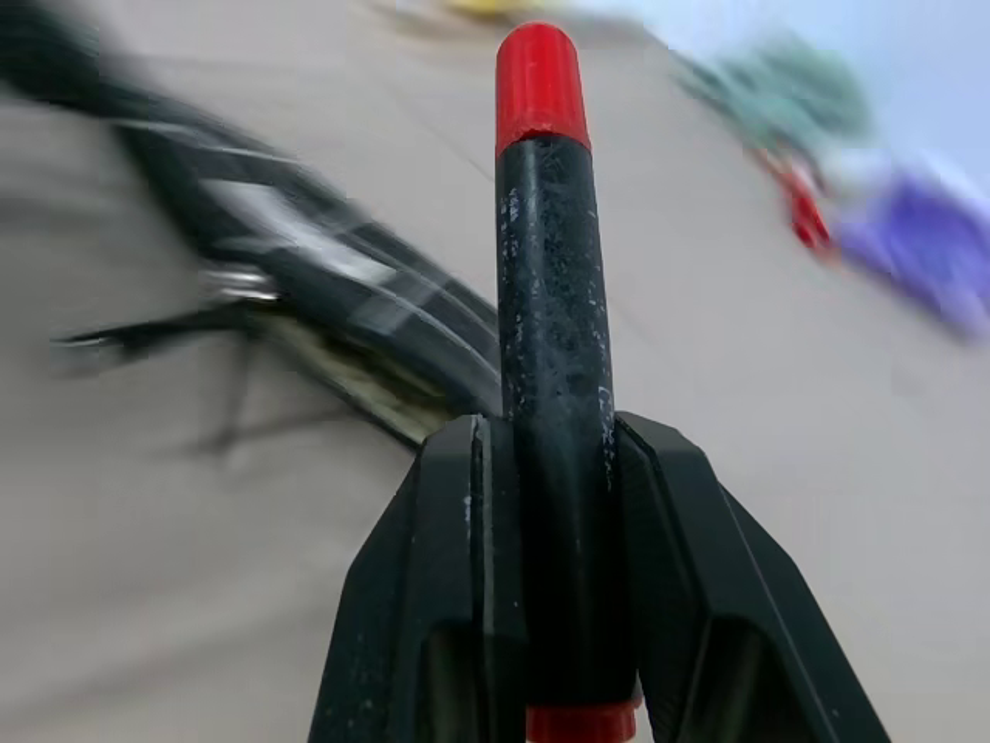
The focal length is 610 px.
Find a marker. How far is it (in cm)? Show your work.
Position in the image: (551, 282)
Endpoints: (503, 388), (611, 380)
Size in the image = √((611 - 503)² + (388 - 380)²) = 108 px
True size ≈ 1.6 cm
Distance from the camera = focal length · true size / size in the image = 610 · 1.6 / 108 = 9.0 cm
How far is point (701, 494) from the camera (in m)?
0.07
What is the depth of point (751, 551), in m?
0.06
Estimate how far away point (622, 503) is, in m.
0.08
